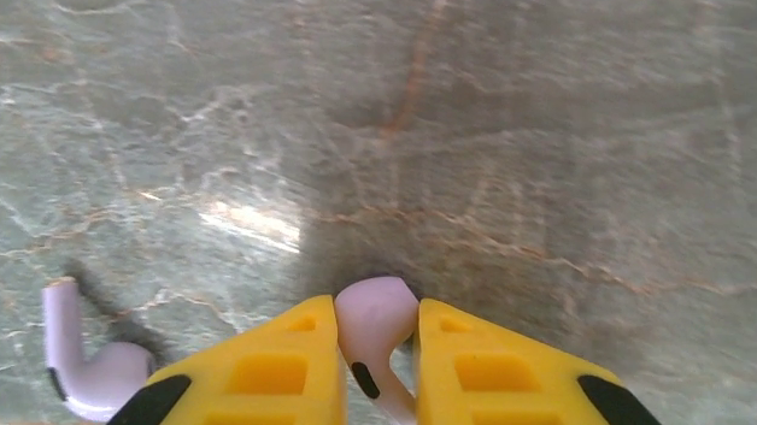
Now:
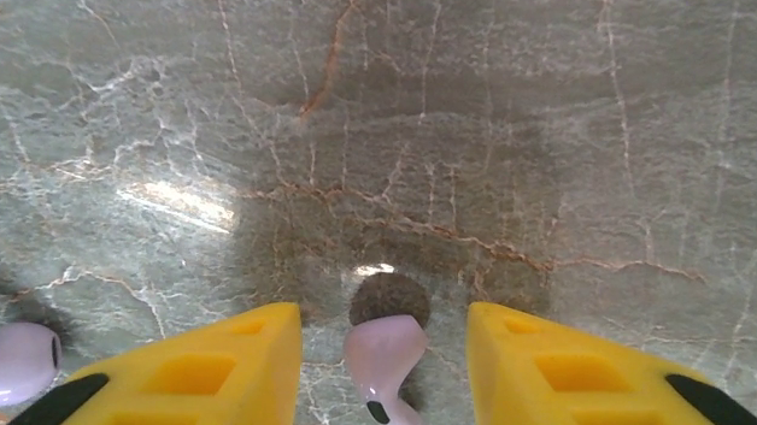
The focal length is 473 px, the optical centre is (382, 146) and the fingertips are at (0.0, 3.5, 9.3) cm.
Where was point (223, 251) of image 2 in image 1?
[306, 274]
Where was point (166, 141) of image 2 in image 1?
[251, 167]
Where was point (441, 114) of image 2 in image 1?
[526, 132]
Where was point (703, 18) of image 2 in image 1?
out of view
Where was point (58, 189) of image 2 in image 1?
[152, 215]
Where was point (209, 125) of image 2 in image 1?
[291, 151]
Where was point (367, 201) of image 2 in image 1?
[449, 223]
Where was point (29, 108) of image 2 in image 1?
[126, 140]
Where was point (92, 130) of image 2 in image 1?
[182, 158]
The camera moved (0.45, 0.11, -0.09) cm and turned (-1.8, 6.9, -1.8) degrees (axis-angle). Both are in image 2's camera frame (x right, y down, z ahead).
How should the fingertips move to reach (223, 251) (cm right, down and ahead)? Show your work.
In image 1: (306, 274)
Lens distortion: small
Without the rotation = (306, 274) rotated by (1.8, -6.9, 1.8) degrees = (243, 258)
Shift in x = 243 - 223 = 20 px
Pixels from centre = 243 - 382 = -139 px
Depth = (focal length × move right - pixels from centre × move ahead) / shift = (473 × 0.45 - (-139) × (-0.09)) / 20 = (212.85 - 12.51) / 20 = 200.34 / 20 = 10.0 cm
Right of the camera = (x - centre x) × depth / focal length = (223 - 382) × 10.0 / 473 = -3.4 cm
Down from the camera = (y - centre y) × depth / focal length = (251 - 146) × 10.0 / 473 = 2.2 cm
Offset = (right, down, depth) - fingertips = (-3.4, 2.2, 10.0) - (0.0, 3.5, 9.3) = (-3.4, -1.3, 0.7) cm
Would the fingertips close on that exact spot? maybe
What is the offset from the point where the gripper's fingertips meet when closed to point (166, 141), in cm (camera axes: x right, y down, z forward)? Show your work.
In image 1: (251, 167)
Lens distortion: small, but the point shifts too little to triangulate reliably
Estimated depth ≈ 8.6 cm
Right of the camera = (x - centre x) × depth / focal length = (166 - 382) × 8.6 / 473 = -3.9 cm
Down from the camera = (y - centre y) × depth / focal length = (141 - 146) × 8.6 / 473 = -0.1 cm
Offset = (right, down, depth) - fingertips = (-3.9, -0.1, 8.6) - (0.0, 3.5, 9.3) = (-3.9, -3.6, -0.7) cm
Would the fingertips close on that exact spot? no
